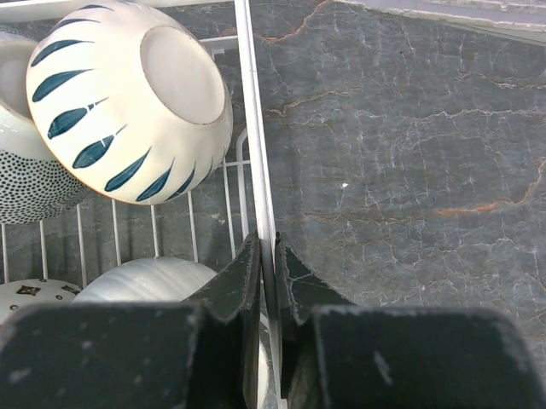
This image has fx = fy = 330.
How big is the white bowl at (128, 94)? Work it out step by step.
True size ≈ 9.1 cm
Opposite edges: (66, 166), (194, 38)
Apparent size = sqrt((194 - 66)^2 + (166 - 38)^2) = 181 px
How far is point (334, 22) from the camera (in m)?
0.291
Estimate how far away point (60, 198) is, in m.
0.190
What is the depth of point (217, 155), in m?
0.190
